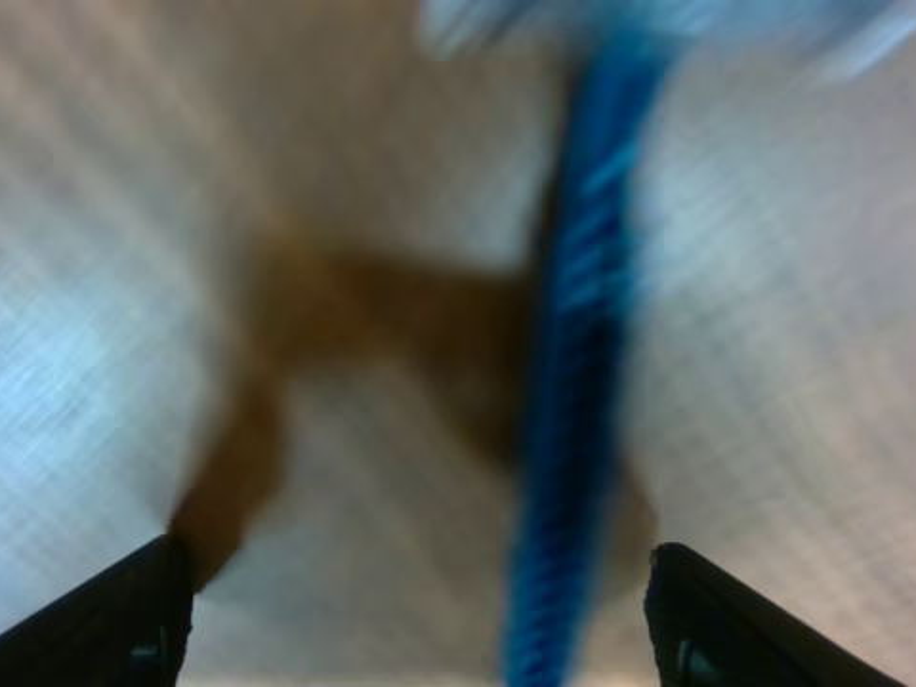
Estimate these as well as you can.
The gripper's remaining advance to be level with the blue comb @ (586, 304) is 0.009 m.
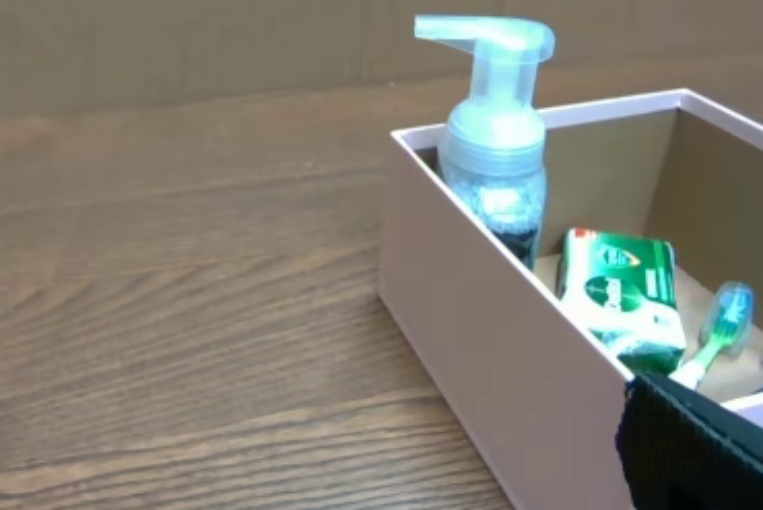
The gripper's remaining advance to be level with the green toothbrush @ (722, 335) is 0.189 m.
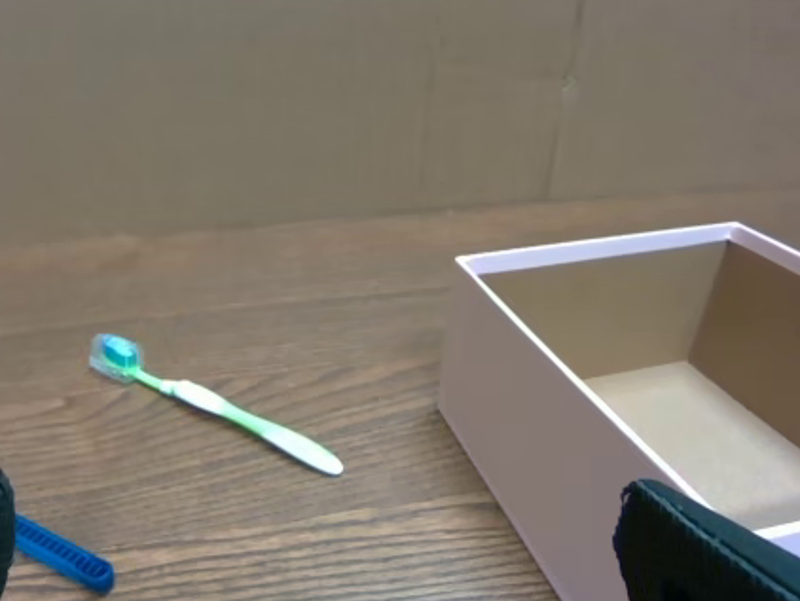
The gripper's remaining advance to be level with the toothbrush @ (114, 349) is 0.263 m.
